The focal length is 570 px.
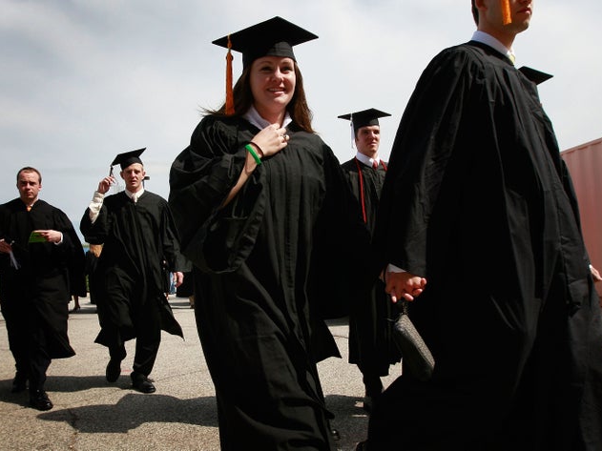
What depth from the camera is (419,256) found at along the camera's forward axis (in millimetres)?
2040

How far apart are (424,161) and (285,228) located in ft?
2.40

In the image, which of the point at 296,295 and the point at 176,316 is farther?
the point at 176,316

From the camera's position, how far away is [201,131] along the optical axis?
271 cm

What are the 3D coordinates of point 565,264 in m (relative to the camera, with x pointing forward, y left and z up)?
(2.02, -0.94, -0.14)

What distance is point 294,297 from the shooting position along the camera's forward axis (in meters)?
2.49

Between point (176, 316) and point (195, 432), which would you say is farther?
point (176, 316)

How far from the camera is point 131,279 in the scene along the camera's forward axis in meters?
5.36

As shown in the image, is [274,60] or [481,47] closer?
[481,47]

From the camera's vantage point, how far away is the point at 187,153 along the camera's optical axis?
105 inches

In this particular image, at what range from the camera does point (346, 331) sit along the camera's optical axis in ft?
28.0

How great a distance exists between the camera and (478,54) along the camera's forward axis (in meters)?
2.23

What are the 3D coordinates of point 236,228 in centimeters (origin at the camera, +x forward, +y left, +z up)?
(240, 27, -1)

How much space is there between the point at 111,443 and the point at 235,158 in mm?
2158

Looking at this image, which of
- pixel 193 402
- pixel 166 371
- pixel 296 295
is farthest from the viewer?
pixel 166 371

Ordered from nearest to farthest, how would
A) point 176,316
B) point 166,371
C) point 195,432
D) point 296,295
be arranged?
point 296,295
point 195,432
point 166,371
point 176,316

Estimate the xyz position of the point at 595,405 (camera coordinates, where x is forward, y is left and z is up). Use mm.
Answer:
(2007, -1048, -641)

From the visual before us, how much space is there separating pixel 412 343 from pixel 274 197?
92 cm

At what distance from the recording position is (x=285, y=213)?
255 centimetres

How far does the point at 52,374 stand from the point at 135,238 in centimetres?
186

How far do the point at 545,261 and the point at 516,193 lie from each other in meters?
0.26

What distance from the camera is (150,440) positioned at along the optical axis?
3.59 metres

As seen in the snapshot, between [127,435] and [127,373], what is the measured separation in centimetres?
230
